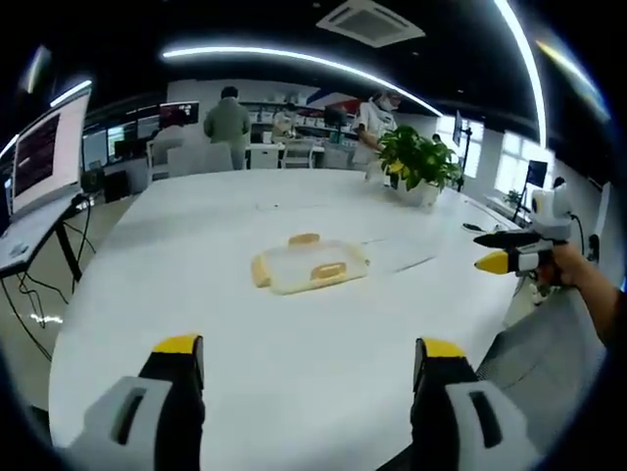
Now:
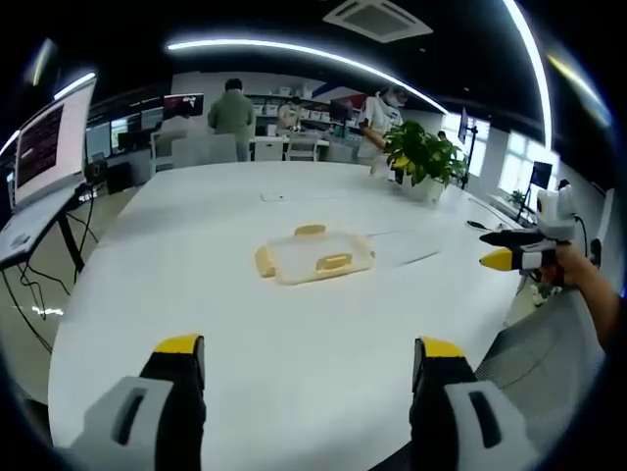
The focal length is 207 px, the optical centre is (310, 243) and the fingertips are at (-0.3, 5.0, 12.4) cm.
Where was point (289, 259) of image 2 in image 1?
[283, 269]
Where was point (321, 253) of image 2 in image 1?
[316, 262]
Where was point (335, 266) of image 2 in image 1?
[330, 275]
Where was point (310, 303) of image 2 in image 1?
[305, 312]
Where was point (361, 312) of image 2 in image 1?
[357, 320]
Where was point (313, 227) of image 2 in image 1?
[307, 236]
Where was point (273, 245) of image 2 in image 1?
[268, 255]
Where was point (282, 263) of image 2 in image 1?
[276, 273]
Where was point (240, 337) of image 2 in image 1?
[237, 345]
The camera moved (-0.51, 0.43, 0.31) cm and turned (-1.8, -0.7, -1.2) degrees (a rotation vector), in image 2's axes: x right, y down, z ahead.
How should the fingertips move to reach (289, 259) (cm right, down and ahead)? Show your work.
Match in image 1: (283, 269)
Lens distortion: small
Without the rotation = (283, 269) rotated by (1.8, 0.7, 1.2) degrees = (285, 262)
Parallax in x = 285 - 289 = -4 px, too small to triangulate
Estimated depth ≈ 32.7 cm
Right of the camera = (x - centre x) * depth / focal length = (289 - 310) * 32.7 / 207 = -3.3 cm
Down from the camera = (y - centre y) * depth / focal length = (259 - 243) * 32.7 / 207 = 2.5 cm
Offset = (right, down, depth) - fingertips = (-3.3, 2.5, 32.7) - (-0.3, 5.0, 12.4) = (-3.0, -2.5, 20.3) cm
Would the fingertips close on that exact spot? no
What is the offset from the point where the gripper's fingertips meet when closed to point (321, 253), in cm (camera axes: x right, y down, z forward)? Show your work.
Match in image 1: (316, 262)
Lens distortion: small
Without the rotation = (316, 262) rotated by (1.8, 0.7, 1.2) degrees = (318, 256)
Parallax in x = 318 - 321 = -3 px, too small to triangulate
Estimated depth ≈ 35.1 cm
Right of the camera = (x - centre x) * depth / focal length = (321 - 310) * 35.1 / 207 = 1.9 cm
Down from the camera = (y - centre y) * depth / focal length = (253 - 243) * 35.1 / 207 = 1.7 cm
Offset = (right, down, depth) - fingertips = (1.9, 1.7, 35.1) - (-0.3, 5.0, 12.4) = (2.2, -3.3, 22.7) cm
Would the fingertips close on that exact spot? no
